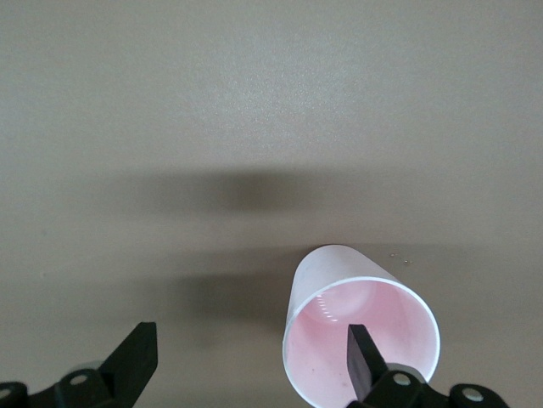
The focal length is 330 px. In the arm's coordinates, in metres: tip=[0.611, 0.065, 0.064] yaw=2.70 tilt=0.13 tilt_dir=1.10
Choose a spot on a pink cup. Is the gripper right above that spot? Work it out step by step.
Pink cup: pixel (319, 318)
Spot straight below the gripper: (259, 273)
Gap right in the picture ≈ 0.041 m
Gap up in the picture ≈ -0.031 m
Picture right, in the arm's axes = (cos(yaw), sin(yaw)) = (cos(2.70), sin(2.70)) = (-0.904, 0.427)
Picture up, in the arm's axes = (-sin(yaw), cos(yaw)) = (-0.427, -0.904)
Move = gap right · picture right + gap up · picture up = 0.041 · (-0.904, 0.427) + (-0.031) · (-0.427, -0.904) = (-0.024, 0.046) m
Goal = tip + move = (0.611, 0.065) + (-0.024, 0.046) = (0.587, 0.111) m
Length of the move = √((-0.024)² + 0.046²) = 0.052 m
Lined up (within 0.02 m)? 0.052 ≥ 0.02, so no
